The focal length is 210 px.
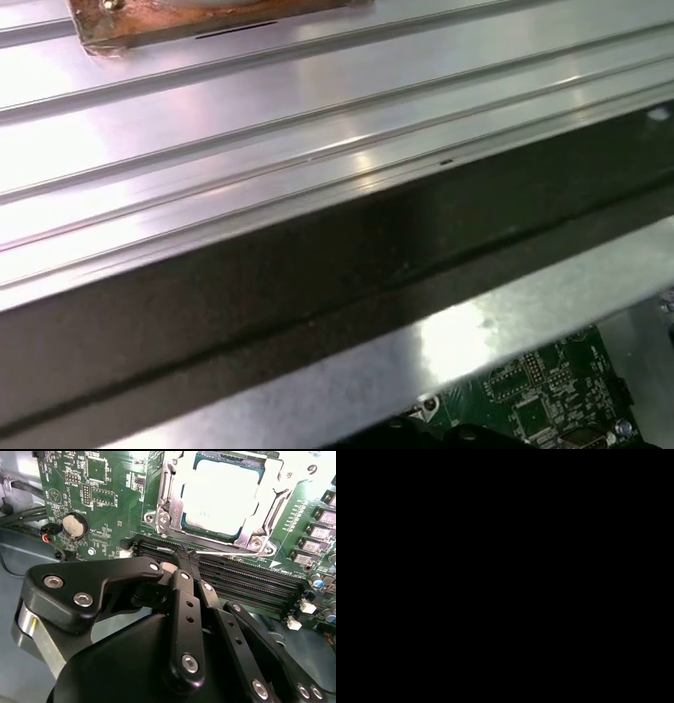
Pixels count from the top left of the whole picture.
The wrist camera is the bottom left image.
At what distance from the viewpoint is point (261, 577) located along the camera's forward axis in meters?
0.169

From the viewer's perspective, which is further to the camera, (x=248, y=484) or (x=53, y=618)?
(x=248, y=484)

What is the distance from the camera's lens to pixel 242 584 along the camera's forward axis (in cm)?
17.6

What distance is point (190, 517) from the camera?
14.9 cm

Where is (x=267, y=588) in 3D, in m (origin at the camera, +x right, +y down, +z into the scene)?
(0.083, 0.010, 0.171)

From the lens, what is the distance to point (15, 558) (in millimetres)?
199

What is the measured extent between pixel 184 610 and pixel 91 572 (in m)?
0.042

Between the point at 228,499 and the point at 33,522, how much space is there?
197 mm

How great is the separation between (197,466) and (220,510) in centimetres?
3.1

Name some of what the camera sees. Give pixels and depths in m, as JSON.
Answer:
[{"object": "silvery cpu cover", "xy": [270, 503], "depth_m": 0.132}, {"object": "coin battery", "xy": [75, 524], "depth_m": 0.178}, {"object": "thin silver locking lever", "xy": [223, 553], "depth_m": 0.165}]

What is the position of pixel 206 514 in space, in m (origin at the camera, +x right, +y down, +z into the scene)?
(0.027, -0.042, 0.144)

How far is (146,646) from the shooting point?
7.2 centimetres

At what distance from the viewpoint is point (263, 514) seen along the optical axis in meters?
0.136

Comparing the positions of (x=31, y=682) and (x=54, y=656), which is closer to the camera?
(x=54, y=656)

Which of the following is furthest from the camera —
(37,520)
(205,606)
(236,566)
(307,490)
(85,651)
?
(37,520)

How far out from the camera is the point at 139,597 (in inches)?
4.40

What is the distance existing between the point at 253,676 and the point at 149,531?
0.430 ft

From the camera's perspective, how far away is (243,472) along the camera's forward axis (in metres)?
0.125
